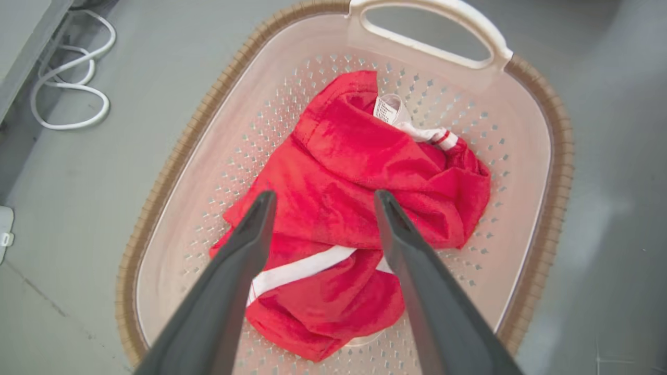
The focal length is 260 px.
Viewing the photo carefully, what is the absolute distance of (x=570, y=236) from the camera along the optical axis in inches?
10.69

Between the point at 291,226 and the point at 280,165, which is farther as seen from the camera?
the point at 280,165

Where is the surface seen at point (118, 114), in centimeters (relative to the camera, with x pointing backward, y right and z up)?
(-37.3, -31.9, 9.7)

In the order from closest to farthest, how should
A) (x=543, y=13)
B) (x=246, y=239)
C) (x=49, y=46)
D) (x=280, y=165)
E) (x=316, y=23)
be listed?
1. (x=246, y=239)
2. (x=316, y=23)
3. (x=280, y=165)
4. (x=543, y=13)
5. (x=49, y=46)

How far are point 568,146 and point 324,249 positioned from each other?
7.25 inches

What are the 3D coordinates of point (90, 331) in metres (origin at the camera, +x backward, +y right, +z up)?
(-0.322, -0.321, -0.203)

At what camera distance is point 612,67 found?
0.296 m

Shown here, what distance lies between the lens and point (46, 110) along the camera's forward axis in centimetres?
38.9

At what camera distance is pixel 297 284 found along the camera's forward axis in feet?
0.712

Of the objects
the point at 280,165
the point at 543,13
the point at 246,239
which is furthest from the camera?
the point at 543,13

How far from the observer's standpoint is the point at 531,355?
256 mm

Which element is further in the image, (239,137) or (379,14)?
(379,14)

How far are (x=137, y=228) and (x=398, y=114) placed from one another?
225 mm

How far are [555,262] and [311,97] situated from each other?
31.6 cm

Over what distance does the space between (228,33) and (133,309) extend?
0.368 metres

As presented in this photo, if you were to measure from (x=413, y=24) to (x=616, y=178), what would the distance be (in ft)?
1.005

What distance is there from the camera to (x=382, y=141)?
0.227 m

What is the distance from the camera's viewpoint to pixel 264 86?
0.214m

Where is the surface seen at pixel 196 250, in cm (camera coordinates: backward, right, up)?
(-22.1, -11.8, -6.2)

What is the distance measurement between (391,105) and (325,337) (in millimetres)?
219

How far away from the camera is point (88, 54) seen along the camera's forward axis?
1.254 ft

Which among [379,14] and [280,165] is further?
[379,14]

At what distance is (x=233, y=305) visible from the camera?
7.1cm
